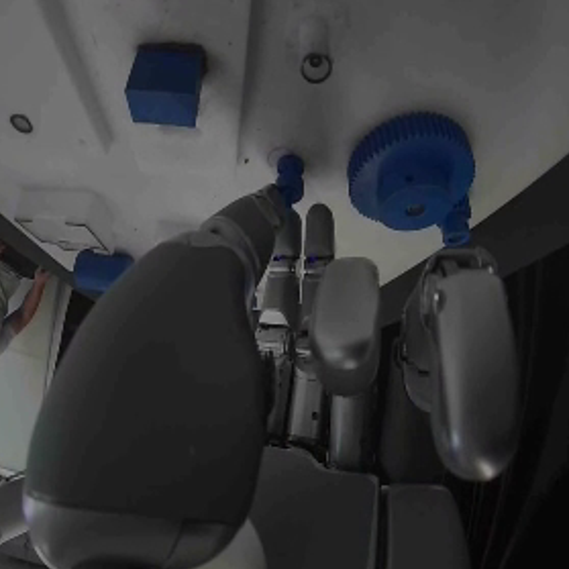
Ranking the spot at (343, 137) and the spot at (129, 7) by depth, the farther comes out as the spot at (343, 137).
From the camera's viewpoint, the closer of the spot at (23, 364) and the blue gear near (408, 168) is the blue gear near (408, 168).
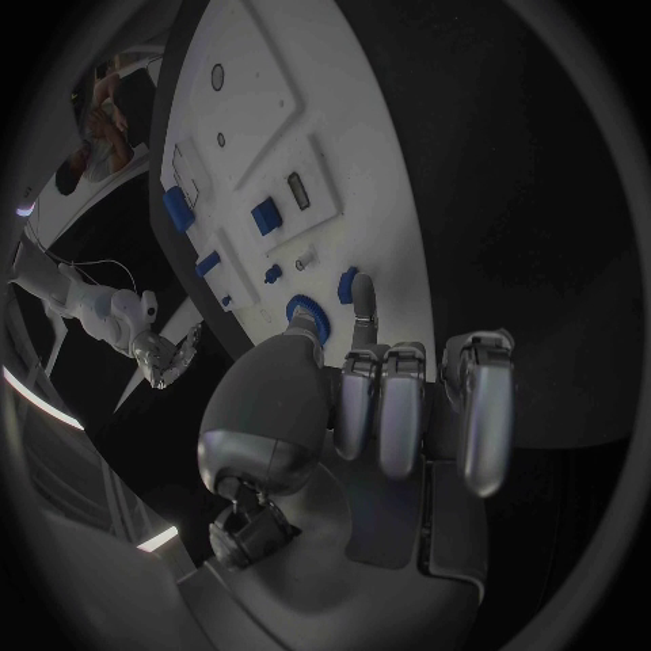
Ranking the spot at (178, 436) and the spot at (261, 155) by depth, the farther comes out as the spot at (178, 436).
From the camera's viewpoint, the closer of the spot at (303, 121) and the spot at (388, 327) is the spot at (303, 121).
